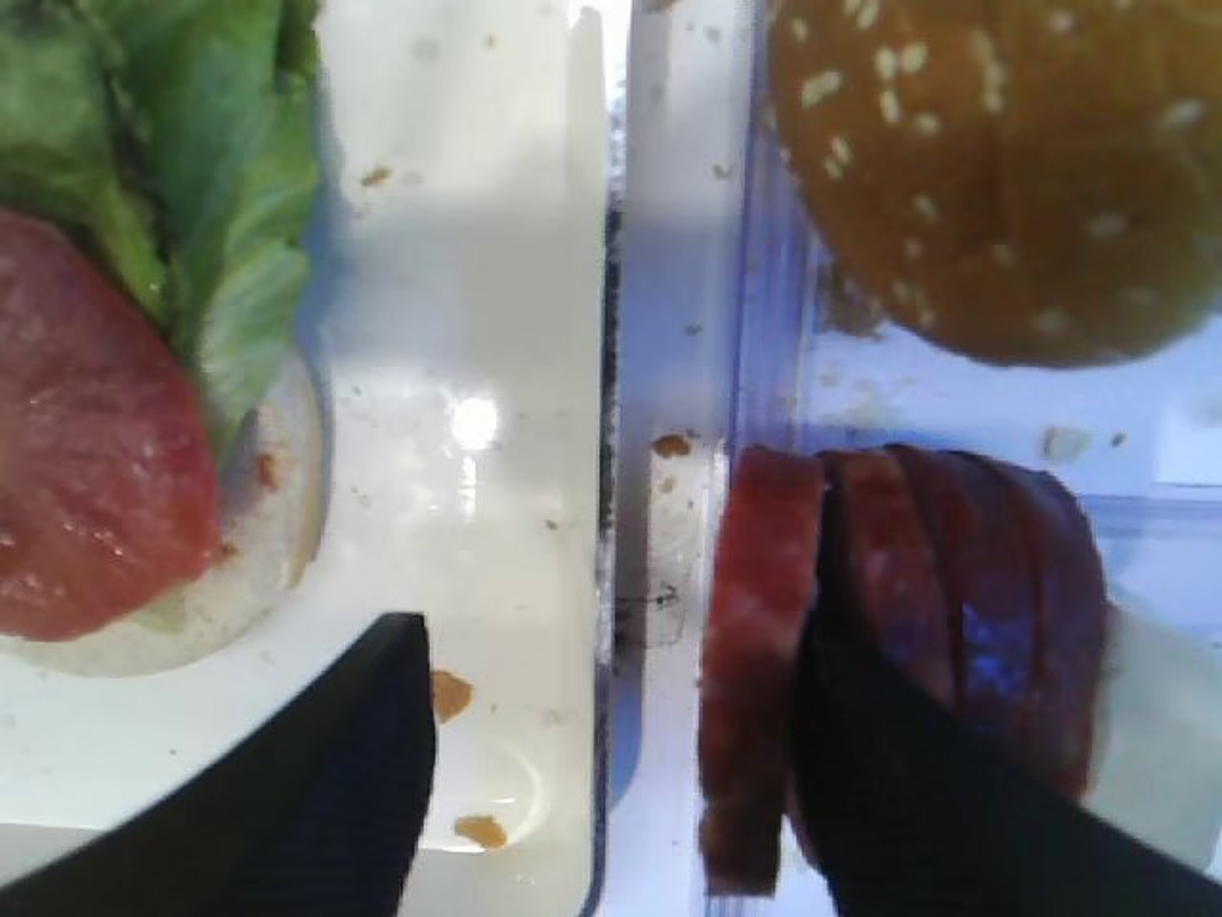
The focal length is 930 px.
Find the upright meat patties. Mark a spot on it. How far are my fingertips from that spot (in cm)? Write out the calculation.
Where the fingertips would meet: at (614, 687), depth ≈ 11.9 cm
Upright meat patties: at (762, 652), depth ≈ 11.2 cm
Forward = object depth - fingertip depth = 11.2 - 11.9 = -0.7 cm
Right of the fingertips ≈ 1.8 cm
Down from the fingertips ≈ -0.6 cm
Distance = √(forward² + right² + down²) = √((-0.7)² + 1.8² + (-0.6)²) = 2.0 cm
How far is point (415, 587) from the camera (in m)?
0.180
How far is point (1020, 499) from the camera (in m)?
0.128
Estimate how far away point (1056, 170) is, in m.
0.077
